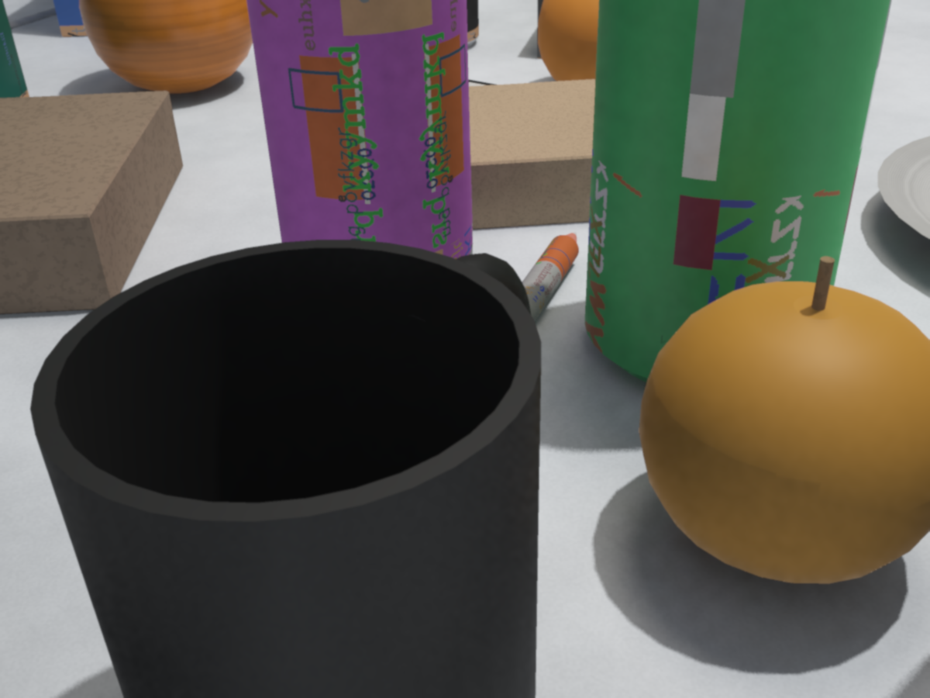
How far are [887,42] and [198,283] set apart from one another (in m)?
0.486

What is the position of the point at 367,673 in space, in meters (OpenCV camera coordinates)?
(-0.012, 0.041, 0.122)

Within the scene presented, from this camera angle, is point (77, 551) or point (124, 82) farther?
point (124, 82)

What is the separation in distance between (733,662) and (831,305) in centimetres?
7.0

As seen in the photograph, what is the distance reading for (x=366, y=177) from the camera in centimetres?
26.3

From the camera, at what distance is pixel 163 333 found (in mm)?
156

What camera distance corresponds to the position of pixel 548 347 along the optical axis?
0.923 ft

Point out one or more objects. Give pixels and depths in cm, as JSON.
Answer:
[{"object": "mug", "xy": [297, 421], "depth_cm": 17.9}]

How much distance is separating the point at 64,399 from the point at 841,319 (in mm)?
134

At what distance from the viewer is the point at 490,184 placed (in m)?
0.338

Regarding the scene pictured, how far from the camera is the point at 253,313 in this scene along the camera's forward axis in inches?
6.48

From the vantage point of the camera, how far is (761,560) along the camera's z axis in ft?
0.598

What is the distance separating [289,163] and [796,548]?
16.7cm

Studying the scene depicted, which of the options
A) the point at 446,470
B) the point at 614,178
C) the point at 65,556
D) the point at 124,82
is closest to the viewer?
the point at 446,470

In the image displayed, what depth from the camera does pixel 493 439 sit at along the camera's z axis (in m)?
0.117

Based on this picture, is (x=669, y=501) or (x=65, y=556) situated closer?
(x=669, y=501)

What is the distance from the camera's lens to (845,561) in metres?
0.178

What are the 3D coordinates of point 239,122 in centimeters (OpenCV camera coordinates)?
(-10.4, -10.4, 44.9)
